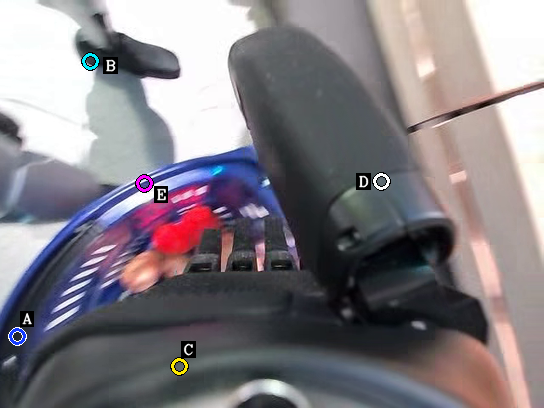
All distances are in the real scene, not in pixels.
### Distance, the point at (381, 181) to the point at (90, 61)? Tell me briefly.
Around 61.0 centimetres, point to point.

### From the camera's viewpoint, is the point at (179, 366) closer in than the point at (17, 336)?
Yes

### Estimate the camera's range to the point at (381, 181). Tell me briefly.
Estimated at 5.7 centimetres.

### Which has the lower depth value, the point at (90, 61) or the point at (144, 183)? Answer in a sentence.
I'd say the point at (144, 183).

